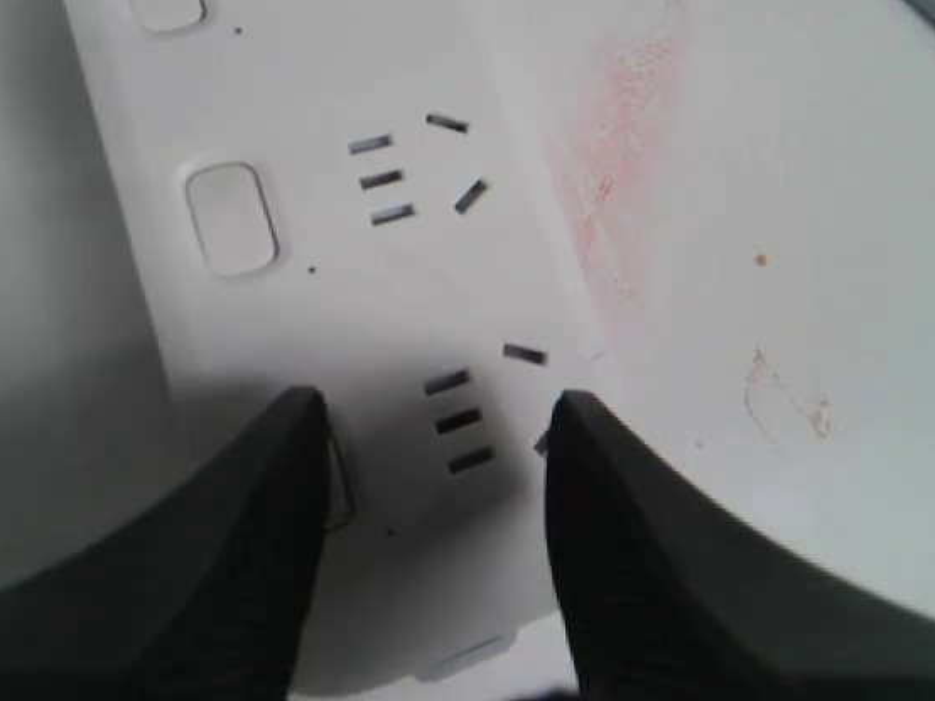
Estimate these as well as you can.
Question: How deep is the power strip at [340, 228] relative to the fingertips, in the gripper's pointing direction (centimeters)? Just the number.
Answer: 3

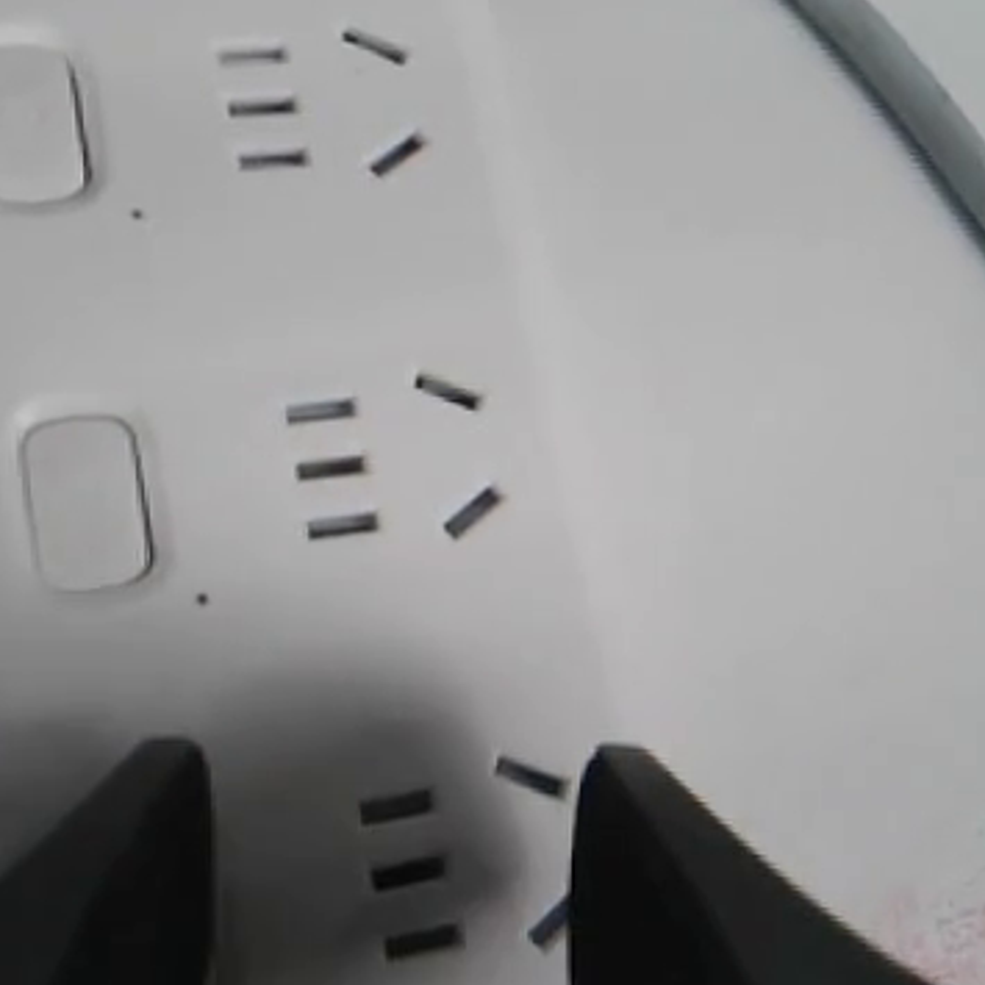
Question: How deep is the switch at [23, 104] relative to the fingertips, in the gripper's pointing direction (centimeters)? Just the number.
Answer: 5

